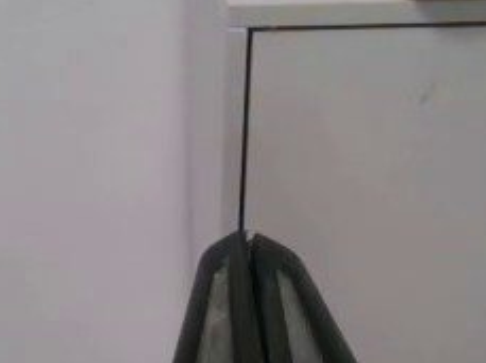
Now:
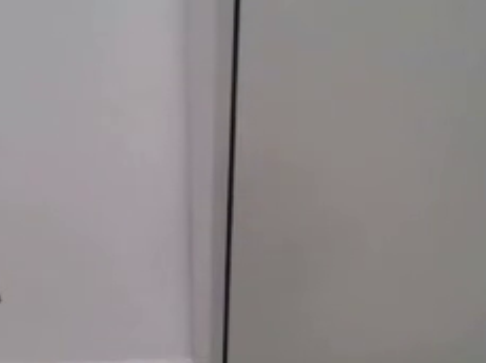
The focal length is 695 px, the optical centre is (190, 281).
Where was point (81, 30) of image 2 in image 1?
[91, 179]
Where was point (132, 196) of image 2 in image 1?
[137, 314]
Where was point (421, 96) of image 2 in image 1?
[408, 322]
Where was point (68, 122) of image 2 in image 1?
[78, 254]
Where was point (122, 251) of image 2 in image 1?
[127, 359]
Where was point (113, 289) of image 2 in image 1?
out of view
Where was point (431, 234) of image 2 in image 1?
out of view
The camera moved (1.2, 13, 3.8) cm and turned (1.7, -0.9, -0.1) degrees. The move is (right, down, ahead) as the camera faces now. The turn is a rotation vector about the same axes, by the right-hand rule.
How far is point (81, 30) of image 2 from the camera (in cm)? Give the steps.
Match in image 1: (91, 179)
Lens distortion: small
With the camera's turn undone = (91, 179) rotated by (-1.7, 0.9, 0.1) degrees = (103, 200)
Disparity in y = 200 − 30 = 170 px
Pixels from centre = 200 − 281 = -81 px
Depth = (focal length × move down − pixels from centre × move ahead) ÷ disparity = (695 × 13 − (-81) × 3.8) ÷ 170 = (9035 − (-307.8)) ÷ 170 = 9342.8 ÷ 170 = 55.0 cm
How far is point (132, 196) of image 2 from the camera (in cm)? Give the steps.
Match in image 1: (137, 314)
Lens distortion: small
With the camera's turn undone = (137, 314) rotated by (-1.7, 0.9, 0.1) degrees = (148, 335)
Disparity in y = 335 − 196 = 139 px
Pixels from centre = 335 − 281 = 54 px
Depth = (focal length × move down − pixels from centre × move ahead) ÷ disparity = (695 × 13 − 54 × 3.8) ÷ 139 = (9035 − 205.2) ÷ 139 = 8829.8 ÷ 139 = 63.5 cm
